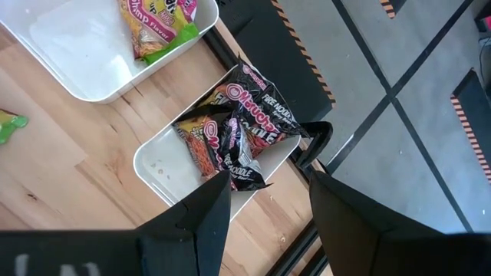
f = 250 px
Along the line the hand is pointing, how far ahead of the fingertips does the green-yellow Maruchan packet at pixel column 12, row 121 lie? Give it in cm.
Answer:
16.5 centimetres
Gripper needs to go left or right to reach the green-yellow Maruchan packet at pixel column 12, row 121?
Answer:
left
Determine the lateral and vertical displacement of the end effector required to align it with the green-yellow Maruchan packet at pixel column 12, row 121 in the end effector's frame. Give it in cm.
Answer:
left: 27.3 centimetres and down: 2.1 centimetres
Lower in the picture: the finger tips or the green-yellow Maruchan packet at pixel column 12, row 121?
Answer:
the finger tips
